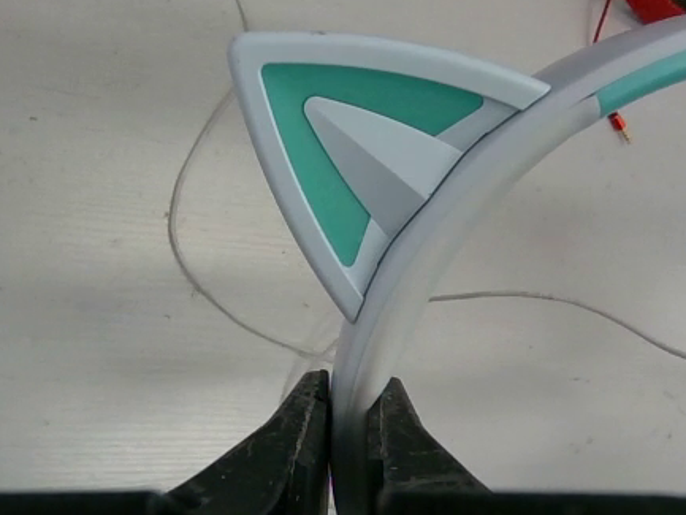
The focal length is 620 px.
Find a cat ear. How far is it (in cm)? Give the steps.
Pixel: (360, 122)
Endpoints: (248, 34), (434, 190)
Span in pixels = √((434 − 248)² + (190 − 34)²) = 243 px
Actual span ≈ 4.0 cm
Depth = focal length × actual span / span in pixels = 620 × 4.0 / 243 = 10.2 cm
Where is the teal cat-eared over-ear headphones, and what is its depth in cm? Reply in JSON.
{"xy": [387, 141], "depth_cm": 10.6}
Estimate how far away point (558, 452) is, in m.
0.48
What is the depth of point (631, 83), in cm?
10.0
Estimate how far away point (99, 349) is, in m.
0.32
